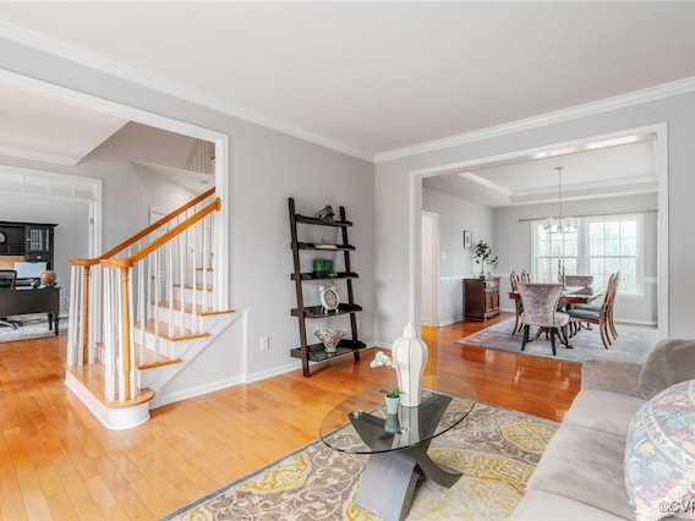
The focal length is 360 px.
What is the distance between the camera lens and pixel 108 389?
102 inches

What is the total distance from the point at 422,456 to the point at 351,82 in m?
2.67

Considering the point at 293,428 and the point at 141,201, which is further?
the point at 141,201

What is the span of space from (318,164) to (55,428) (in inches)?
130

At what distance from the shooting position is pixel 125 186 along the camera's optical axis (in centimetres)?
523

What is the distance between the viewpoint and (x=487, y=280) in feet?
23.6

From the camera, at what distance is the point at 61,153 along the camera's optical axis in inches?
180

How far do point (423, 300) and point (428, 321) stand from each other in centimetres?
38

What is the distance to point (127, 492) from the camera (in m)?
1.81

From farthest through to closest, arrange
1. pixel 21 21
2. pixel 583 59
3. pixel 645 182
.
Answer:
pixel 645 182, pixel 583 59, pixel 21 21

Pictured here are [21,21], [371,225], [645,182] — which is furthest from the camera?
[645,182]

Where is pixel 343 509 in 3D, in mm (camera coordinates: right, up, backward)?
(-21, -1154, -1689)

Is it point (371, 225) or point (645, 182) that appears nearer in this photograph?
point (371, 225)

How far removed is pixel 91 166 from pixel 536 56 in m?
5.41

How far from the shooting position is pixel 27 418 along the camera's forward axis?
2.60m

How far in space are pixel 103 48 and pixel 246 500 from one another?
2.92m

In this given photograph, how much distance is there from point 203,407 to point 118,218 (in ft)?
11.6

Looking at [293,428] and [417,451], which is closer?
[417,451]

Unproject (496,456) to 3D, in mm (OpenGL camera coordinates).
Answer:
(862, -1141, -2130)

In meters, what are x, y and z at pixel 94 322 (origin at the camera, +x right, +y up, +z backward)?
(-2.43, -0.59, -3.47)

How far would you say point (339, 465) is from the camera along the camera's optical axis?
204 centimetres

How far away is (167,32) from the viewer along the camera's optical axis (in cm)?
227

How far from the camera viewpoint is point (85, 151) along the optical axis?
4.45 meters
